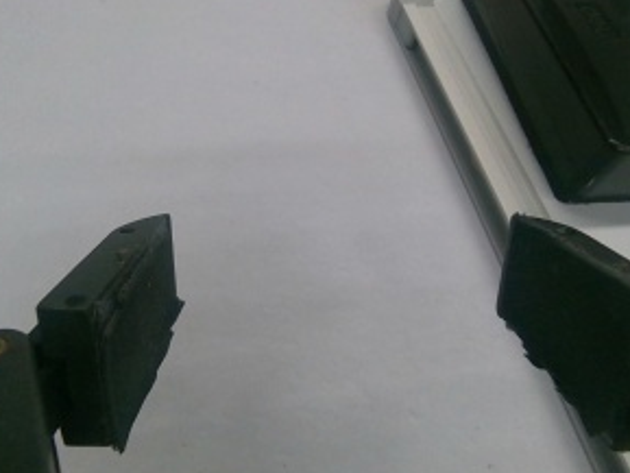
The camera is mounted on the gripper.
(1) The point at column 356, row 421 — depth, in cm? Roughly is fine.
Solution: 13 cm
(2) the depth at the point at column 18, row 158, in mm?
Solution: 160 mm
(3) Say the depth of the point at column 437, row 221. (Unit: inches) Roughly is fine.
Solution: 7 in
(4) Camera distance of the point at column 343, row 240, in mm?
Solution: 161 mm
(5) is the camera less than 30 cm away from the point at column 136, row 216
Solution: yep
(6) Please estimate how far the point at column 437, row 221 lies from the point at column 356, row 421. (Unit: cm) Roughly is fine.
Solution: 8 cm
